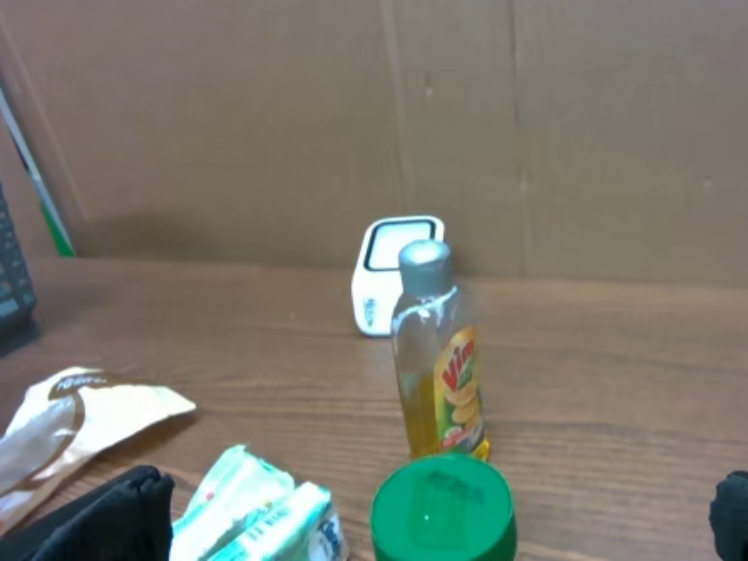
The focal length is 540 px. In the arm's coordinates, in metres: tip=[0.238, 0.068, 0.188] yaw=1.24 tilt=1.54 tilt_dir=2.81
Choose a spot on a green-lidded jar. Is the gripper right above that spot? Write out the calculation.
Green-lidded jar: pixel (444, 516)
Where the gripper would land: below the picture
Offset right in the picture ≈ -0.017 m
Offset up in the picture ≈ 0.101 m
Picture right, in the arm's axes = (cos(yaw), sin(yaw)) = (cos(1.24), sin(1.24)) = (0.325, 0.946)
Picture up, in the arm's axes = (-sin(yaw), cos(yaw)) = (-0.946, 0.325)
Move = offset right × picture right + offset up × picture up = -0.017 × (0.325, 0.946) + 0.101 × (-0.946, 0.325) = (-0.101, 0.017) m
New position = tip + move = (0.238, 0.068) + (-0.101, 0.017) = (0.137, 0.085) m
Distance to move = √((-0.101)² + 0.017²) = 0.102 m
Lined up (within 0.02 m)? 0.102 ≥ 0.02, so no
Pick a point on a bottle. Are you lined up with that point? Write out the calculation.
Bottle: pixel (435, 357)
Where the gripper would land: below the picture
Offset right in the picture ≈ -0.022 m
Offset up in the picture ≈ 0.203 m
Picture right, in the arm's axes = (cos(yaw), sin(yaw)) = (cos(1.24), sin(1.24)) = (0.325, 0.946)
Picture up, in the arm's axes = (-sin(yaw), cos(yaw)) = (-0.946, 0.325)
Move = offset right × picture right + offset up × picture up = -0.022 × (0.325, 0.946) + 0.203 × (-0.946, 0.325) = (-0.199, 0.045) m
New position = tip + move = (0.238, 0.068) + (-0.199, 0.045) = (0.039, 0.113) m
Distance to move = √((-0.199)² + 0.045²) = 0.204 m
Lined up (within 0.02 m)? 0.204 ≥ 0.02, so no
